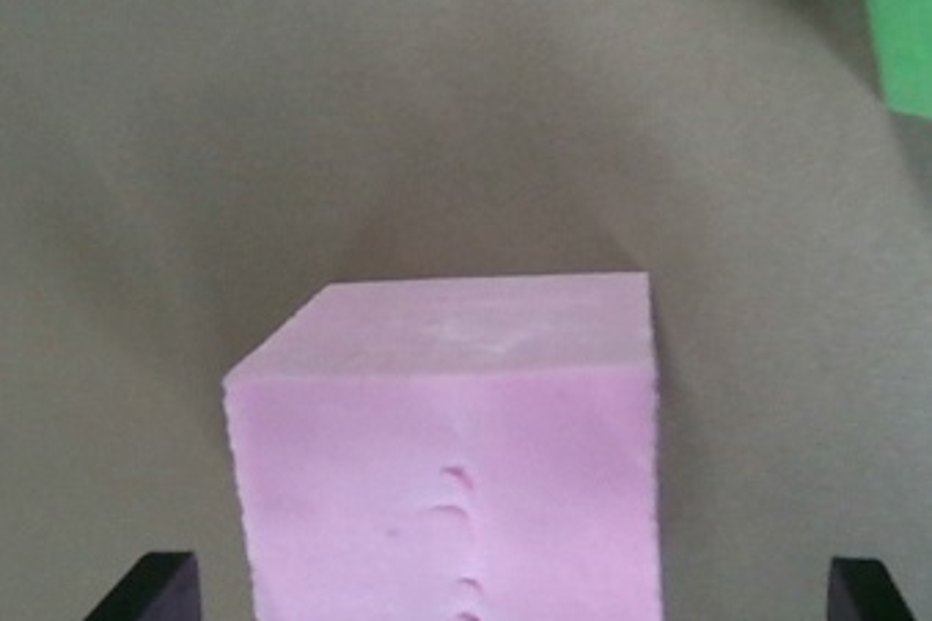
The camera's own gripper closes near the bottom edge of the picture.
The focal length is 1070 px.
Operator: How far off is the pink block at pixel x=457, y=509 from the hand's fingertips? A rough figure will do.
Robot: 1 in
